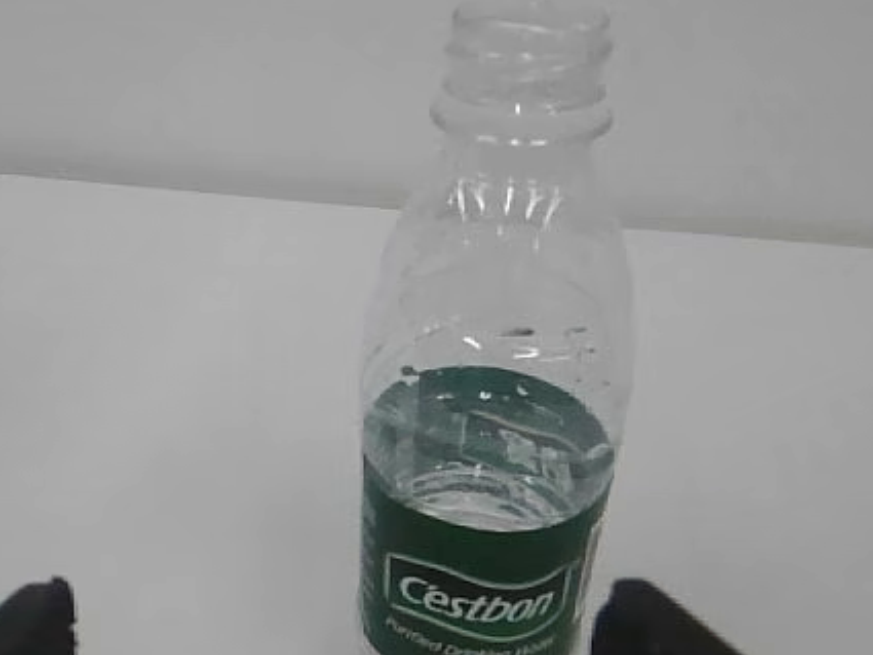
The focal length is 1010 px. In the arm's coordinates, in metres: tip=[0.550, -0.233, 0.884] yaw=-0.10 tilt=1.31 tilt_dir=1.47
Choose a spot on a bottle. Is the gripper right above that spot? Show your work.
Bottle: pixel (494, 424)
Spot straight below the gripper: below the picture
Error right in the picture ≈ 0.036 m
Error up in the picture ≈ 0.075 m
Picture right, in the arm's axes = (cos(yaw), sin(yaw)) = (cos(-0.10), sin(-0.10)) = (0.995, -0.100)
Picture up, in the arm's axes = (-sin(yaw), cos(yaw)) = (0.100, 0.995)
Move = error right × picture right + error up × picture up = 0.036 × (0.995, -0.100) + 0.075 × (0.100, 0.995) = (0.043, 0.071) m
Goal = tip + move = (0.550, -0.233) + (0.043, 0.071) = (0.593, -0.162) m
Distance to move = √(0.043² + 0.071²) = 0.083 m
Lined up (within 0.02 m)? 0.083 ≥ 0.02, so no
